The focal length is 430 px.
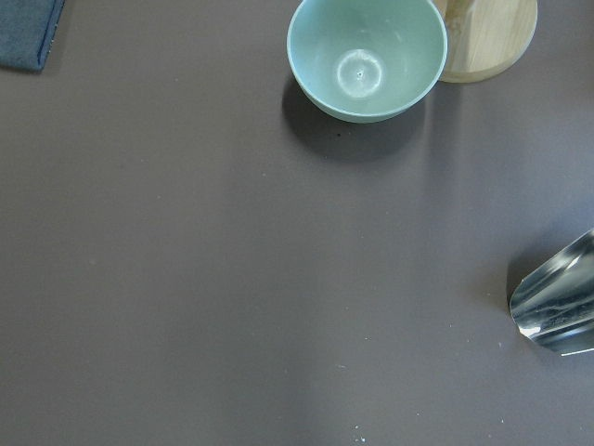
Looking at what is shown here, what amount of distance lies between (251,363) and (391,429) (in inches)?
5.15

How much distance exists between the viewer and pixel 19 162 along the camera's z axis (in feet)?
1.36

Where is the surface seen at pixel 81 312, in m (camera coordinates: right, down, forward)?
(-0.197, 0.083, 0.389)

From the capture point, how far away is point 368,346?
1.227ft

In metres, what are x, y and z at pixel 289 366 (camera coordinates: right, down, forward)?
(-0.008, 0.126, 0.374)

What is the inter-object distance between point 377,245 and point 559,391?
0.19m

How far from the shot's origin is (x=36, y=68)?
42.7 centimetres

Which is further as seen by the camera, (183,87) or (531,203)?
(183,87)

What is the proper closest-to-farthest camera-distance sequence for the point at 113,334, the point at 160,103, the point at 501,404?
the point at 501,404 → the point at 113,334 → the point at 160,103

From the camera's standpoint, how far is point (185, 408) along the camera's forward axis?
0.37m

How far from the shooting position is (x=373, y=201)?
1.297ft

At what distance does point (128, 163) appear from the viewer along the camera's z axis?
0.41m

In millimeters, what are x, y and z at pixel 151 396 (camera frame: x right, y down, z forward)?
(-128, 152, 374)

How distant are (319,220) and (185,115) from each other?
0.546 ft

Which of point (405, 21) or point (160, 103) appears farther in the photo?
point (160, 103)

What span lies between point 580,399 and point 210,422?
0.31 metres

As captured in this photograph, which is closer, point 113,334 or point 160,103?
point 113,334

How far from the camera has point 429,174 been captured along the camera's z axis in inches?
15.64

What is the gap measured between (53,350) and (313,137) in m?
0.31

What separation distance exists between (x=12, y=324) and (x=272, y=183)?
0.885ft

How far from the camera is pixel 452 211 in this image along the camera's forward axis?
15.37 inches

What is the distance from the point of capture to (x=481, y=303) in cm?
37.6

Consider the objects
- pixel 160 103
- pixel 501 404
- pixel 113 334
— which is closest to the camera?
pixel 501 404
